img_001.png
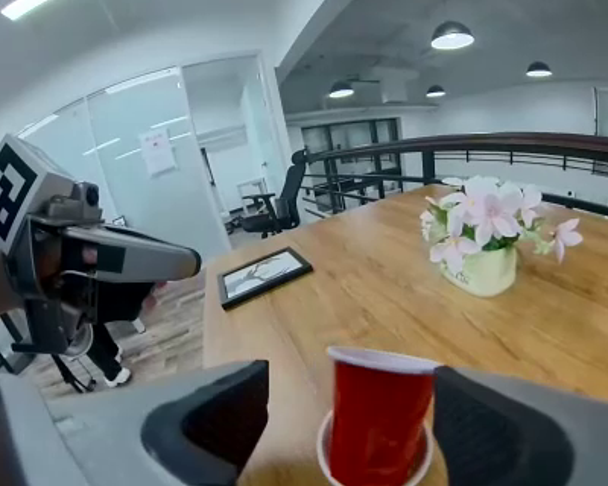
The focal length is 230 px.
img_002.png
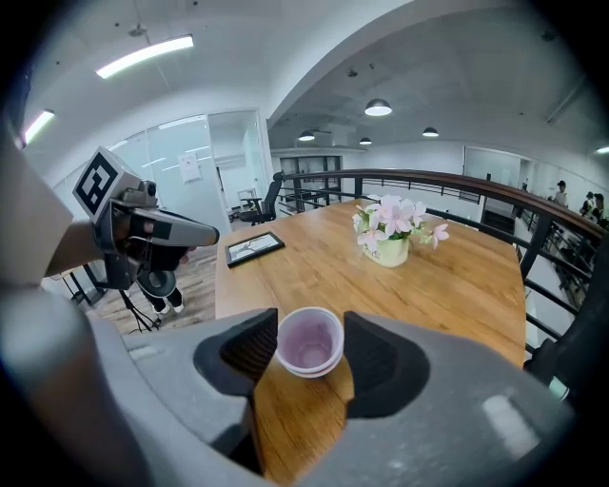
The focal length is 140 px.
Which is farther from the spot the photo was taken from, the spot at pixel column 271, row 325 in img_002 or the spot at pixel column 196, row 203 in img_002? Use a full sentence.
My answer is the spot at pixel column 196, row 203 in img_002.
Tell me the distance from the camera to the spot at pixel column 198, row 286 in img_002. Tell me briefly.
About 148.3 cm.
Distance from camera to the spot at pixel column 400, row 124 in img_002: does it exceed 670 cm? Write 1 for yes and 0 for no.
0
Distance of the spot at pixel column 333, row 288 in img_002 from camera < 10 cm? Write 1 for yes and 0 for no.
0
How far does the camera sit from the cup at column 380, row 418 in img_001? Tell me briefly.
8.9 cm.
